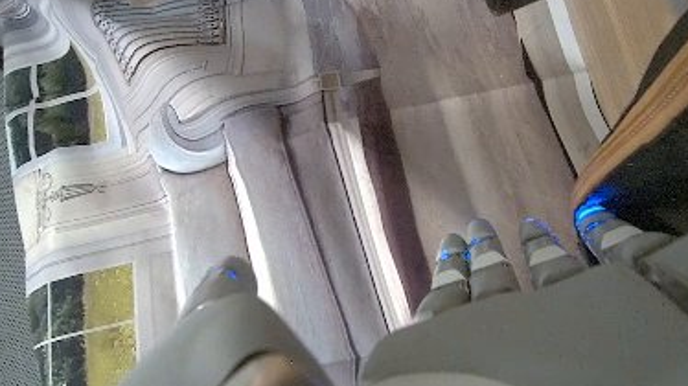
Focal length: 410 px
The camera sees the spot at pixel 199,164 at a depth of 0.554 meters.
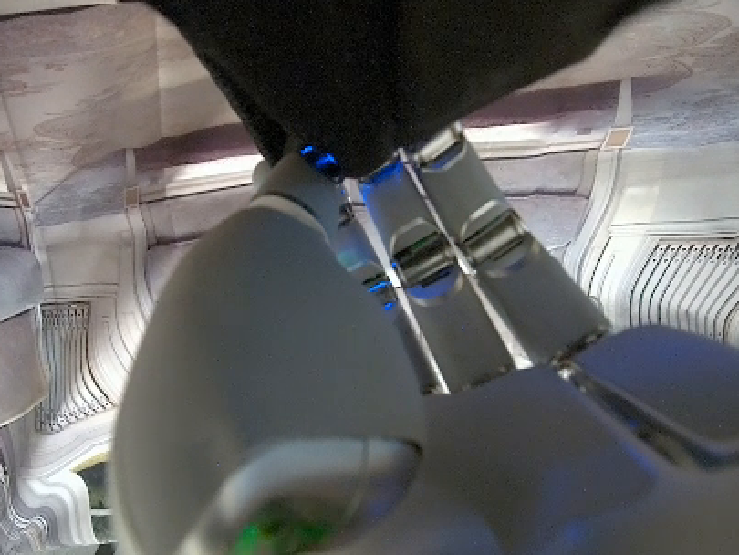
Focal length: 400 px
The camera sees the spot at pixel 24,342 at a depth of 0.557 meters.
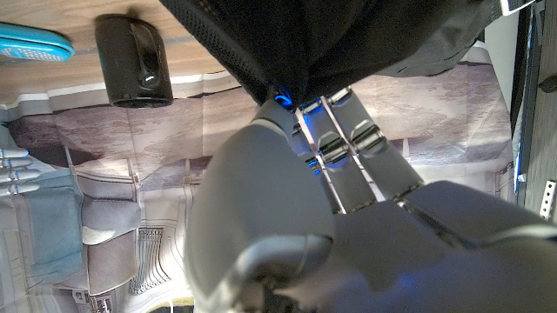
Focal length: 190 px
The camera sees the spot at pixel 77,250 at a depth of 0.635 meters.
